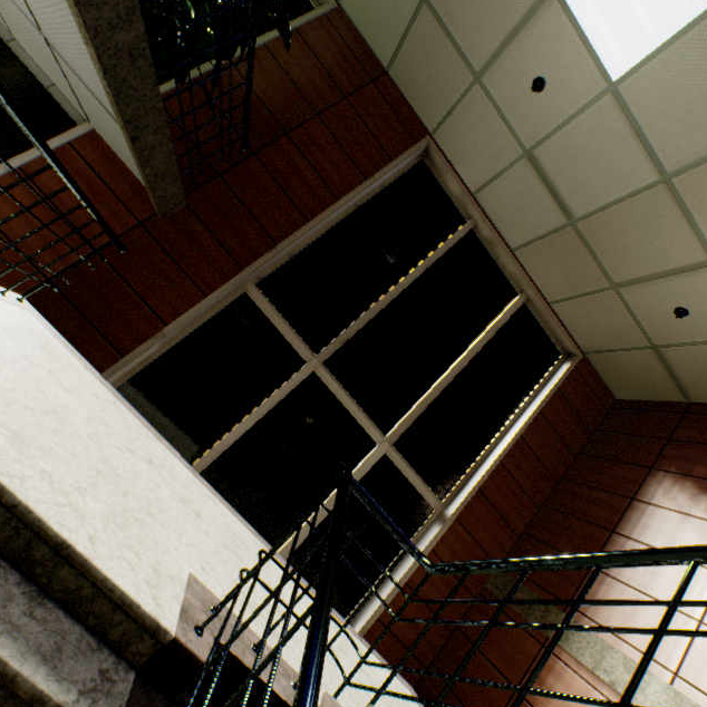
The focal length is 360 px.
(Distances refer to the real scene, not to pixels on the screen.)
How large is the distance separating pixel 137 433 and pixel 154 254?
1.86m

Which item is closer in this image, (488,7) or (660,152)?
(660,152)

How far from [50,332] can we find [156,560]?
2544mm

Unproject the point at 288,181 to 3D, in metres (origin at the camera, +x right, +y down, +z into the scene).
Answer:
(-0.78, -2.06, 4.27)

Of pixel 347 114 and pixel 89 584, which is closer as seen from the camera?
pixel 89 584

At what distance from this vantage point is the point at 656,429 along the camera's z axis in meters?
4.85

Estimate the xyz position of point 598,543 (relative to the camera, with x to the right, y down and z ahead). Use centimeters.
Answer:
(288, 223, 418)

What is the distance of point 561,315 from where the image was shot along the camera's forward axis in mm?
5421

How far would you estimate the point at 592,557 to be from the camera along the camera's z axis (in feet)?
4.95

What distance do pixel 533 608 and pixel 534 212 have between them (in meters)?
4.78

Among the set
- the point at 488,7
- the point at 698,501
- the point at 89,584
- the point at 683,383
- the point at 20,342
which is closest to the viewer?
the point at 89,584

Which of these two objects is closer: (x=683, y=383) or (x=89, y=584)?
(x=89, y=584)

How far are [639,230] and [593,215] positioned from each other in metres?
0.48

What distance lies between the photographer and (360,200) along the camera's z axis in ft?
15.6

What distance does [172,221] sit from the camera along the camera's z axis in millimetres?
3815

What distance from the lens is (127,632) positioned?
1421 millimetres

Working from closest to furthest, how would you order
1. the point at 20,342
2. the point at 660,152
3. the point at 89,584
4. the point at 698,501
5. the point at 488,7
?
1. the point at 89,584
2. the point at 20,342
3. the point at 660,152
4. the point at 488,7
5. the point at 698,501

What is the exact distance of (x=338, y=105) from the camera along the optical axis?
4565 millimetres

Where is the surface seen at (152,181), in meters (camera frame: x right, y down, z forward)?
(-1.74, -1.49, 3.09)

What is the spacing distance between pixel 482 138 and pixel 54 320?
5175 mm

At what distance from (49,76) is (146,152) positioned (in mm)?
1950

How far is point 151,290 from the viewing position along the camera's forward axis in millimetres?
3696

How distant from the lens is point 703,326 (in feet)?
13.3
